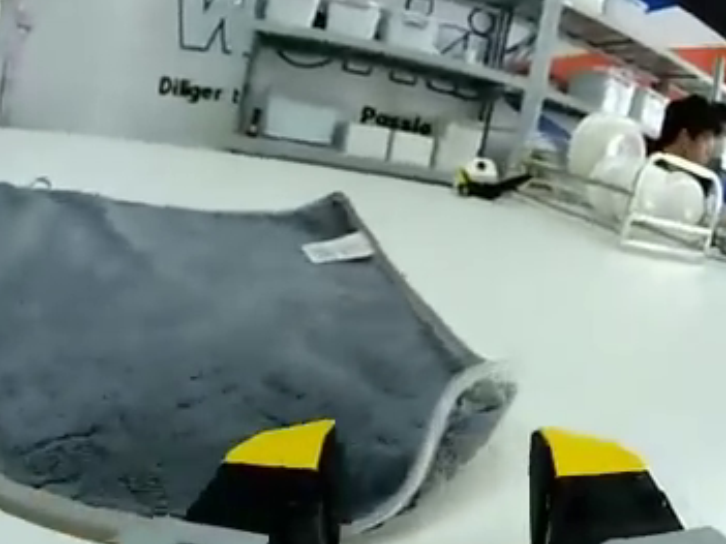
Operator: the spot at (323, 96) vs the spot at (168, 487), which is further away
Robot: the spot at (323, 96)
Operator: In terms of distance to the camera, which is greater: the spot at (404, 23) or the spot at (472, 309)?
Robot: the spot at (404, 23)
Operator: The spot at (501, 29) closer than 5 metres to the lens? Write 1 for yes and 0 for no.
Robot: 1
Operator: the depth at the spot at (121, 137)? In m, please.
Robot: around 2.39 metres
